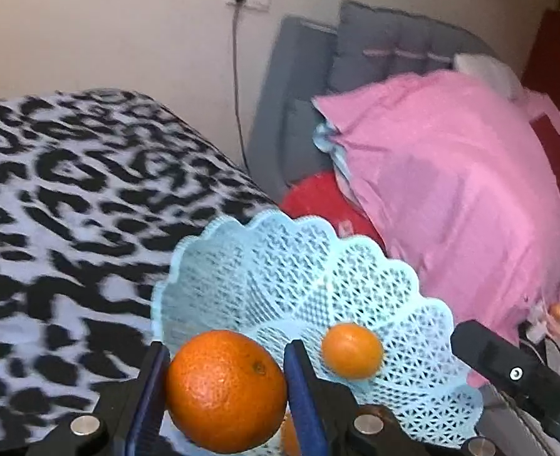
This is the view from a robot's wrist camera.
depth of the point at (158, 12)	41.0 inches
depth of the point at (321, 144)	52.0 inches
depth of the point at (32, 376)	6.8 inches
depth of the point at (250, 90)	55.4 inches
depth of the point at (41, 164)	12.7 inches
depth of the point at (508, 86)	67.3 inches
